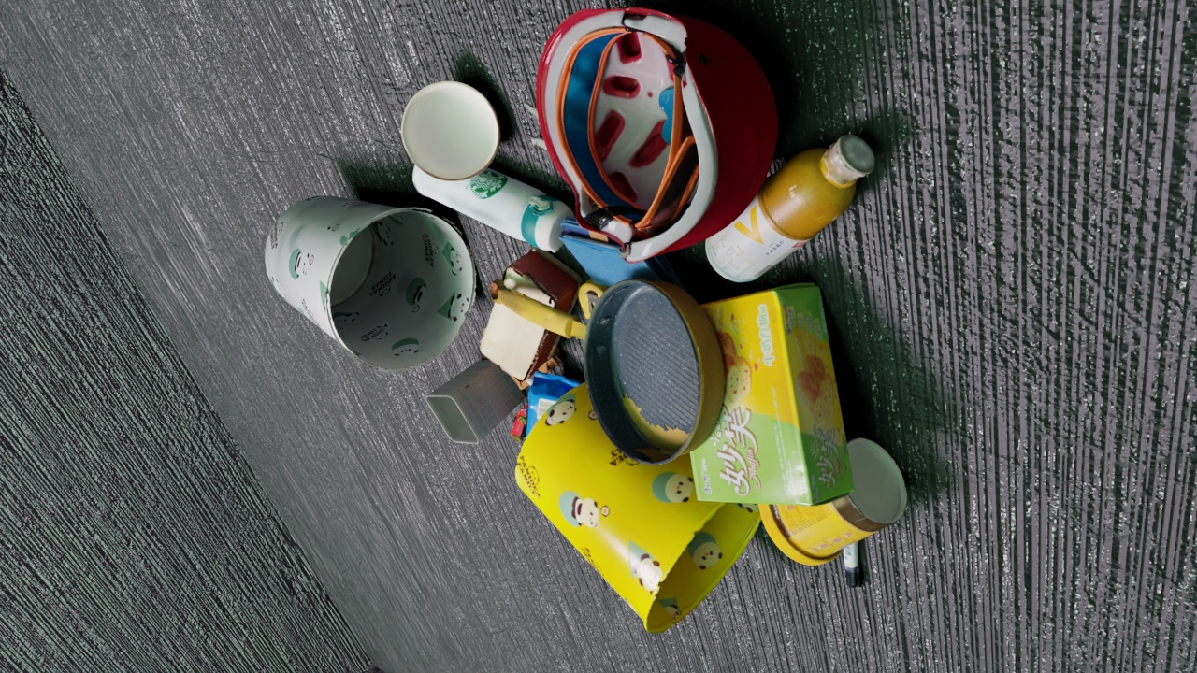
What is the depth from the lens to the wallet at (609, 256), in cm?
96.3
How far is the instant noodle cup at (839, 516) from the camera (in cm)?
91.0
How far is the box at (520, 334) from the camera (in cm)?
111.5
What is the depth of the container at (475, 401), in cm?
133.2
